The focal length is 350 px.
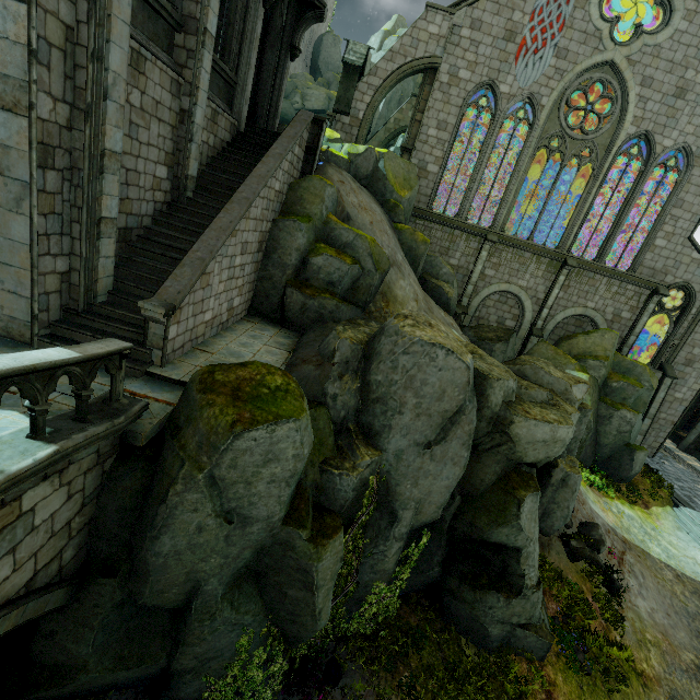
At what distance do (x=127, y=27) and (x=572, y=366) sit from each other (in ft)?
71.6

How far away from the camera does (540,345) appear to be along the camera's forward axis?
806 inches

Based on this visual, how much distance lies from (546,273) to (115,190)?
862 inches

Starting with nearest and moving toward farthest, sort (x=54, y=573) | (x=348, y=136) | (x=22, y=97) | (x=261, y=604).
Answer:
(x=54, y=573)
(x=22, y=97)
(x=261, y=604)
(x=348, y=136)

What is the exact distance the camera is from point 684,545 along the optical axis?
17000 mm

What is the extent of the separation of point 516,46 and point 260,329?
20159 mm

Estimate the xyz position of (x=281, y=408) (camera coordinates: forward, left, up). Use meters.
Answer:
(6.18, 1.21, -1.03)

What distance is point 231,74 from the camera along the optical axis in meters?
11.4

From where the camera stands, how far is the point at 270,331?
37.2 ft

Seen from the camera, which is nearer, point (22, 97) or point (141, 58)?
point (22, 97)

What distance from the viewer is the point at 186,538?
18.7 feet

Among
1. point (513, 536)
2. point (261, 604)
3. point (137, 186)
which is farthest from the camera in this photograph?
point (513, 536)

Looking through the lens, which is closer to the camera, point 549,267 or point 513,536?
point 513,536

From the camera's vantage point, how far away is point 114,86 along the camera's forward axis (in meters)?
6.51

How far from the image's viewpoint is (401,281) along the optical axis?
14570mm

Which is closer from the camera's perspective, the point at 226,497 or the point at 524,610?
the point at 226,497

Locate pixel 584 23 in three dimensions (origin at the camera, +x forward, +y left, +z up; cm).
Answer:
(1761, -1180, 1643)

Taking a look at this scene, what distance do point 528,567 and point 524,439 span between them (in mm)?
3740

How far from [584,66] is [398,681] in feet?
88.9

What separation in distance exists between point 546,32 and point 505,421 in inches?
825

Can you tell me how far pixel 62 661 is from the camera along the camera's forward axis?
587cm

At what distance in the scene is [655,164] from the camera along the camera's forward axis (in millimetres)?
19203

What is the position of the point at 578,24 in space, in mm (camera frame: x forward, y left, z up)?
(17641, -11494, 16400)
